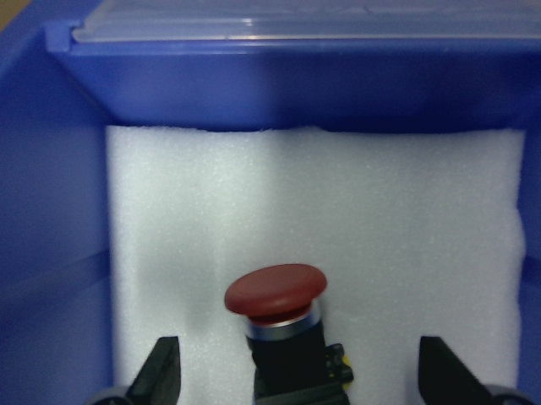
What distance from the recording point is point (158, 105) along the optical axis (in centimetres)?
16.5

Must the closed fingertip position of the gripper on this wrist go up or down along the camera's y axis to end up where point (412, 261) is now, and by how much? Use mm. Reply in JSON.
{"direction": "up", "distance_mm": 31}

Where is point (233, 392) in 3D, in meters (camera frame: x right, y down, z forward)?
(-0.018, 0.087, 0.180)

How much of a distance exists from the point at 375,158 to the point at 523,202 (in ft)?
0.220

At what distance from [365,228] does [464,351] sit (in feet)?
0.233

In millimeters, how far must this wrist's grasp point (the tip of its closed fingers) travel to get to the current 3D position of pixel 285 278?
29

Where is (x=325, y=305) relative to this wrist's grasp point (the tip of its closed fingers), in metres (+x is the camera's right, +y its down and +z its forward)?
(0.011, -0.012, 0.017)

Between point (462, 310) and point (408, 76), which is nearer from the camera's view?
point (408, 76)

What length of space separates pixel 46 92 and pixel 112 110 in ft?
0.104

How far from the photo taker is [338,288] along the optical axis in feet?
0.582

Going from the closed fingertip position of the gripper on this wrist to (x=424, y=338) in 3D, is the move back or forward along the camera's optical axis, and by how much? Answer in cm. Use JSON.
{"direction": "back", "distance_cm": 2.1}

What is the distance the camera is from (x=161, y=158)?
0.581ft

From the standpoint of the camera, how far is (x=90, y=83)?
151 mm

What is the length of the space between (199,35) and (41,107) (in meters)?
0.061

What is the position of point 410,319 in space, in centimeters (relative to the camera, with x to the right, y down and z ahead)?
(6.2, 5.2, 17.7)

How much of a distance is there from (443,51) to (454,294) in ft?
0.342

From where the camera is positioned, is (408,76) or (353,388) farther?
(353,388)

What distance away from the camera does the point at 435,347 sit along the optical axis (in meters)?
0.134

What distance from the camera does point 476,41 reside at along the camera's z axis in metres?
0.135

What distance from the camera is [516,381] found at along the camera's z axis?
0.573 ft

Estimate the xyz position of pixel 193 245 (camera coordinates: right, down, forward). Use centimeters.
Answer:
(-3.6, 1.9, 17.9)

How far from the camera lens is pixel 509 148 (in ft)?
0.565

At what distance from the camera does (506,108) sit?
0.535 ft

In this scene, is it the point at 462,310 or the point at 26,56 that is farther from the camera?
the point at 462,310
